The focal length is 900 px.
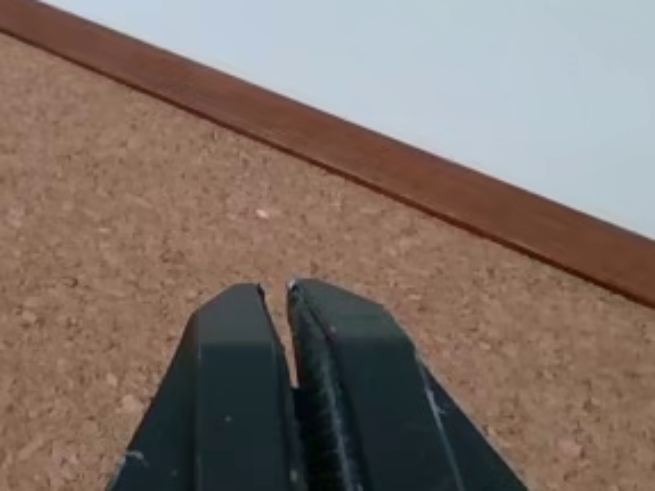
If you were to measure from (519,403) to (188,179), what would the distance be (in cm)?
8.9

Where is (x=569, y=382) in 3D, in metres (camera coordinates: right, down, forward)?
(0.044, 0.025, 0.174)

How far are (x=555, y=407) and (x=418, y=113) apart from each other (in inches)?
3.95

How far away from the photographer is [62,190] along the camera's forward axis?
0.202 metres

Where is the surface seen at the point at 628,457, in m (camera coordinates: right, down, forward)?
(0.051, 0.036, 0.163)

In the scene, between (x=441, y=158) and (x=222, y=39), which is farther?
(x=222, y=39)

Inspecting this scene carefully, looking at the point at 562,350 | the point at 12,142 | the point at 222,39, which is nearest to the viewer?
the point at 562,350

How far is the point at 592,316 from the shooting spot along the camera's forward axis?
0.615 ft

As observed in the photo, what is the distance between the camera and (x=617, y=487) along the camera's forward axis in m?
0.158

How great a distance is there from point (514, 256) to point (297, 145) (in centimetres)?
5.7

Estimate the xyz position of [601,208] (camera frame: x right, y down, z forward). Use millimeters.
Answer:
(63, -9, 221)

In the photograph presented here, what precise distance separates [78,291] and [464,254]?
8.2 cm

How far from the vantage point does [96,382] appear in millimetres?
163

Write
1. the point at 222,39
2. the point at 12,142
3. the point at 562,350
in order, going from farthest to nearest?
the point at 222,39, the point at 12,142, the point at 562,350

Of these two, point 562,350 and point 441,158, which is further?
point 441,158

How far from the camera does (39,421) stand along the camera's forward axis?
15.6cm

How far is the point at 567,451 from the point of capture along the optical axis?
16.3 cm

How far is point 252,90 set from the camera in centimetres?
23.4

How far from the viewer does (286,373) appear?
0.076m

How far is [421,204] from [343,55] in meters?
0.074

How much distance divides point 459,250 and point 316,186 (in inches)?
1.42

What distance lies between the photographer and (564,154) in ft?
0.775

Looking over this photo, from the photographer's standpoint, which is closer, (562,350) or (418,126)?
(562,350)
